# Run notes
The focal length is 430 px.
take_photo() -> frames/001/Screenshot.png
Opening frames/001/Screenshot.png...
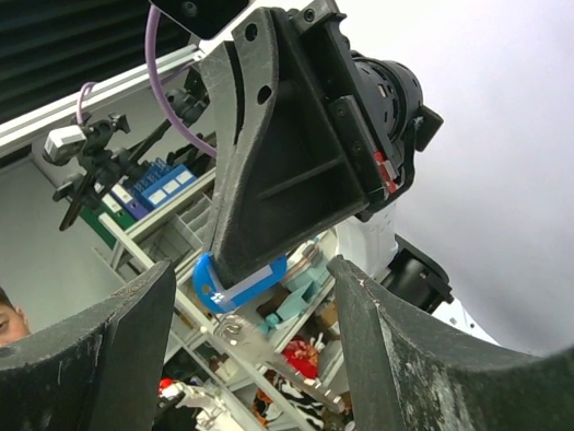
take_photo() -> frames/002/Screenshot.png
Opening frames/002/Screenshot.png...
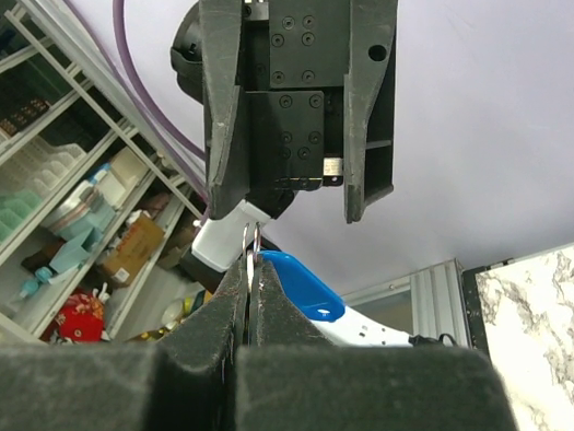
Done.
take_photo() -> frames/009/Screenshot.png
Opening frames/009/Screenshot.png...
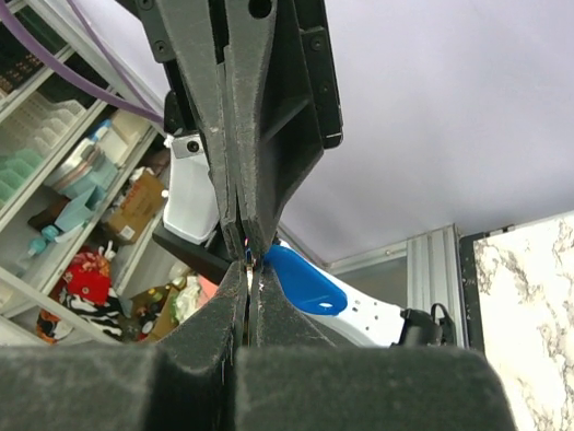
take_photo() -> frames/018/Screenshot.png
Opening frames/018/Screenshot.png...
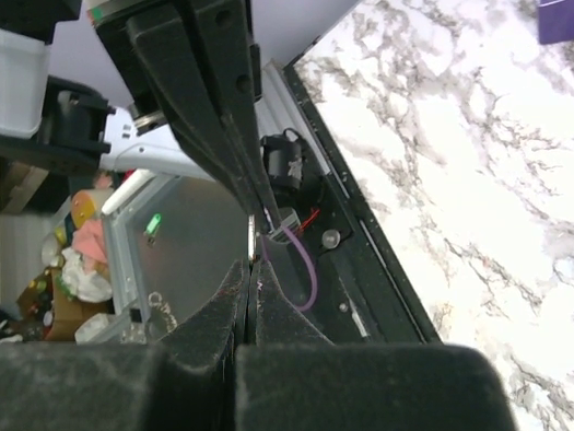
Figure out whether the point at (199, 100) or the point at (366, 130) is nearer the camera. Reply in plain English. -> From the camera's viewpoint, the closer of the point at (366, 130) and the point at (199, 100) is the point at (199, 100).
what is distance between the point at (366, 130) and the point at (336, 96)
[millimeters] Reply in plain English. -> The segment joining the point at (366, 130) and the point at (336, 96) has a length of 92 millimeters.
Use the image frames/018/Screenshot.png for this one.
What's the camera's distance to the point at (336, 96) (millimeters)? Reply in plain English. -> From where the picture was taken, the point at (336, 96) is about 707 millimeters away.
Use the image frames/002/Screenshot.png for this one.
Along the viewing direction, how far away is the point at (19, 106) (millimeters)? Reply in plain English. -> Relative to the camera, the point at (19, 106) sits at a depth of 2231 millimeters.
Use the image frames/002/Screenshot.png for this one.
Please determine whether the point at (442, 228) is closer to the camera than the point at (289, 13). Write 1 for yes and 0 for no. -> 0
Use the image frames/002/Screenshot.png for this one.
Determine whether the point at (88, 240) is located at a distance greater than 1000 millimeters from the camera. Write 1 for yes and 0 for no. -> 1
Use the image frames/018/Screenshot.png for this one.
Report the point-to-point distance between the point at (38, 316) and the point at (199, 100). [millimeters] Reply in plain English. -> The 3D distance between the point at (38, 316) and the point at (199, 100) comes to 2185 millimeters.
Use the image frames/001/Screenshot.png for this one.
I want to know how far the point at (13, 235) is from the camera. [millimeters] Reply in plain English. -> Seen from the camera, the point at (13, 235) lies at a depth of 2737 millimeters.
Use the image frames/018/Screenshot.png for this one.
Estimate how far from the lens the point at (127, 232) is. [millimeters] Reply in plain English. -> From the lens, the point at (127, 232) is about 988 millimeters away.
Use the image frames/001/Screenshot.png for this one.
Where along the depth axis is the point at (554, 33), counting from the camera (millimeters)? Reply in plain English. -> From where the picture was taken, the point at (554, 33) is about 537 millimeters away.
